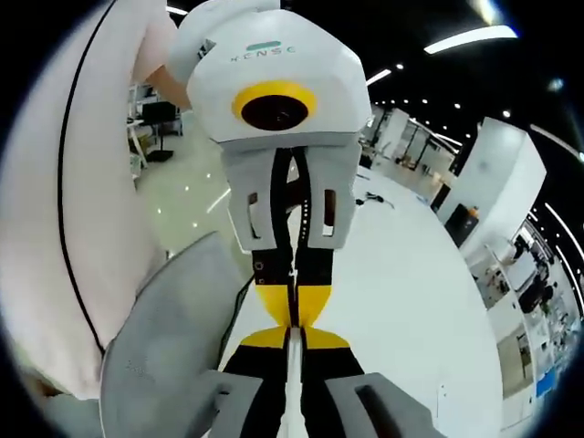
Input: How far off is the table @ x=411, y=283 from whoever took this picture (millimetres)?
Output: 595 mm
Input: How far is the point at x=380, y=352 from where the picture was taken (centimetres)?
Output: 37.7 cm
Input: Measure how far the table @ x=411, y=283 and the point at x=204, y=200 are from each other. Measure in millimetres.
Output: 2405 mm
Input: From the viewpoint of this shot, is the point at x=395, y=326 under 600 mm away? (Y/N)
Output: Y
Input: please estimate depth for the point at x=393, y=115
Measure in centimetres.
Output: 489.6 cm
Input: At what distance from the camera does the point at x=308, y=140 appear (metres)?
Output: 0.083 m
